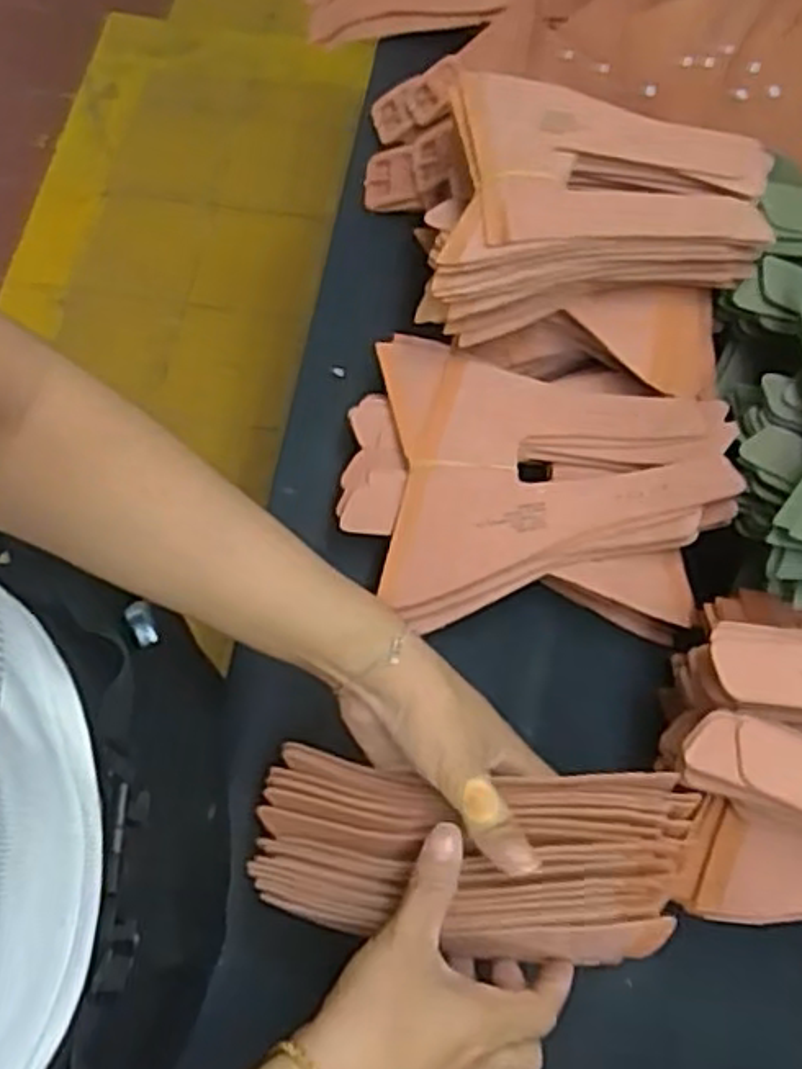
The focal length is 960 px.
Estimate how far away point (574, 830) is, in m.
0.446
